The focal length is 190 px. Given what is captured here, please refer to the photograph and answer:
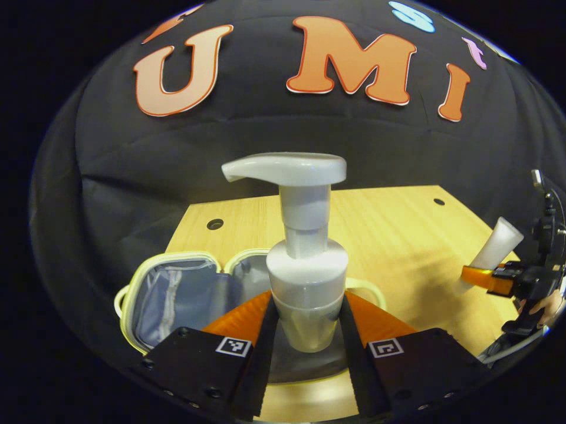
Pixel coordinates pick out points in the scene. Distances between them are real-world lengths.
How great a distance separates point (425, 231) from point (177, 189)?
0.849 metres

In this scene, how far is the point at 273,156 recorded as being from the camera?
75 millimetres

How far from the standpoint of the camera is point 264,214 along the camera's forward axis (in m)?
0.607

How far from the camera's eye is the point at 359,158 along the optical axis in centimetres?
56.7

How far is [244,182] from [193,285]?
1.317ft

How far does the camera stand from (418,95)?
0.372m

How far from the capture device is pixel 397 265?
0.382 meters

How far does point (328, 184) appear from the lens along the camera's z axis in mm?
72

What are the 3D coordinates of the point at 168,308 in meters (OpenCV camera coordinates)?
(-0.235, 0.210, 0.277)

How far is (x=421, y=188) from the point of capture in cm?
69.1

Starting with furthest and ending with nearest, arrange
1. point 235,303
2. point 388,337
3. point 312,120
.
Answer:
point 312,120 > point 235,303 > point 388,337

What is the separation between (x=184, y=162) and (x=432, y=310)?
80.6 cm

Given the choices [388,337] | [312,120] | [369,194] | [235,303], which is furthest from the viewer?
[369,194]

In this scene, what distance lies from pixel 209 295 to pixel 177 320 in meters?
0.093

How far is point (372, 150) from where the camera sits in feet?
1.790

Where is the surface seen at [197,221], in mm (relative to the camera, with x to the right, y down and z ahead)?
(-295, 34, 599)

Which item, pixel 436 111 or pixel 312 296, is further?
pixel 436 111

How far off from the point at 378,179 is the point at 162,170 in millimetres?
787

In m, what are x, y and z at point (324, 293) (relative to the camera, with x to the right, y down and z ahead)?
(0.021, 0.049, 0.089)

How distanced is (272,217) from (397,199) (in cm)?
47.8

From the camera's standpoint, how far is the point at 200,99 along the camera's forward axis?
1.224 ft

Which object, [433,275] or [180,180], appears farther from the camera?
[180,180]

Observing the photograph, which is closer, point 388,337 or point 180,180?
point 388,337
